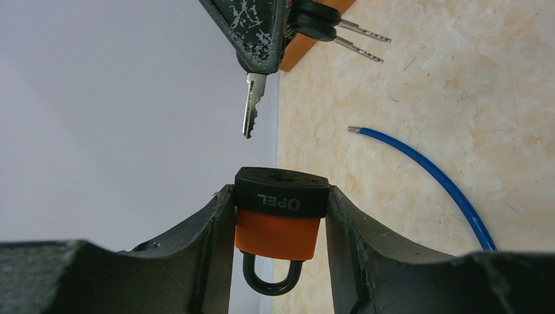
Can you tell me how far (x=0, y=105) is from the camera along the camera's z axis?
472mm

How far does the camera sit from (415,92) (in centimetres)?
39.7

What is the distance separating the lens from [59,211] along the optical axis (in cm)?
48.7

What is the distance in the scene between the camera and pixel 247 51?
0.121 m

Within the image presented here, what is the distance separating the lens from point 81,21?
54.7 cm

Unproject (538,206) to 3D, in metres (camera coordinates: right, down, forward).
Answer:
(0.246, 0.047, 0.268)

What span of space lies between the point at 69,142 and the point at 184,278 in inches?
22.75

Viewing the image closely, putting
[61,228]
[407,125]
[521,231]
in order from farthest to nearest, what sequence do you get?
1. [61,228]
2. [407,125]
3. [521,231]

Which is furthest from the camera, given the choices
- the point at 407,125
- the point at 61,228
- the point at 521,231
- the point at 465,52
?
the point at 61,228

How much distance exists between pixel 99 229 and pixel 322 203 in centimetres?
52.9

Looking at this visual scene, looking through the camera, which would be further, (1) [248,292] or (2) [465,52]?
(1) [248,292]

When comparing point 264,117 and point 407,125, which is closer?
point 407,125

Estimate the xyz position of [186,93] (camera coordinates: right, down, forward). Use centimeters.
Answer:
(-21.5, -14.3, 63.7)

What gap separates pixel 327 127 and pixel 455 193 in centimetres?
27.3

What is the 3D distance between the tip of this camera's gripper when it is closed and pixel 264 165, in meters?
0.567

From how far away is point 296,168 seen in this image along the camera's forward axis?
622 millimetres

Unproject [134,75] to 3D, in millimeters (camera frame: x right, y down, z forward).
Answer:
(-306, -169, 582)

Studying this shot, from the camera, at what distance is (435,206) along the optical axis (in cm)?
35.2

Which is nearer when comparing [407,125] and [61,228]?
[407,125]

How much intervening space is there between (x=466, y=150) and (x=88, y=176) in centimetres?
60.5

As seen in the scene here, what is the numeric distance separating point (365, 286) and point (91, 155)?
589 mm

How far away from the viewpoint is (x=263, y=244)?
0.137m

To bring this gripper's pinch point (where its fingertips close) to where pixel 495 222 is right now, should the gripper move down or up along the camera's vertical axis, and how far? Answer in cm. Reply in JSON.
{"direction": "down", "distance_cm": 5.0}

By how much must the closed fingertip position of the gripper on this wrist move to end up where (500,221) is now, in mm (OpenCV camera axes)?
(227, 48, 142)

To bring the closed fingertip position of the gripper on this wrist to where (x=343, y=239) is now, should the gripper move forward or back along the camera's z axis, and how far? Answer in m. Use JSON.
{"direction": "back", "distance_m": 0.050}

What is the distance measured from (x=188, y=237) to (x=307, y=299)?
1.705ft

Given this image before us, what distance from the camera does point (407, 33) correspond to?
42.3 centimetres
